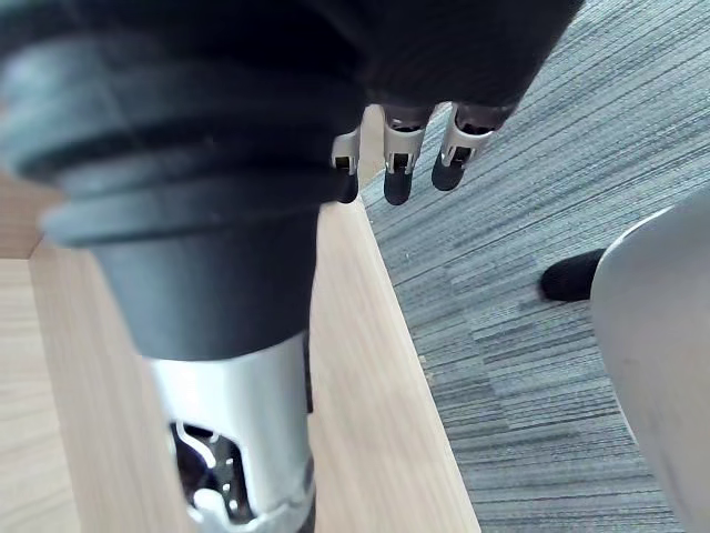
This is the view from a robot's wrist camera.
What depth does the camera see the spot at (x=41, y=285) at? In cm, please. 45.8 cm
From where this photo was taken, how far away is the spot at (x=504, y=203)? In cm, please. 54.5 cm
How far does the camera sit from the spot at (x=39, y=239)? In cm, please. 44.4 cm
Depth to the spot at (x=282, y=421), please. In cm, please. 6.2 cm
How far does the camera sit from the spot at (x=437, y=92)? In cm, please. 7.1 cm
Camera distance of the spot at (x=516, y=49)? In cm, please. 6.3 cm
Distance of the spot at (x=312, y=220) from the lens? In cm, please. 6.2 cm
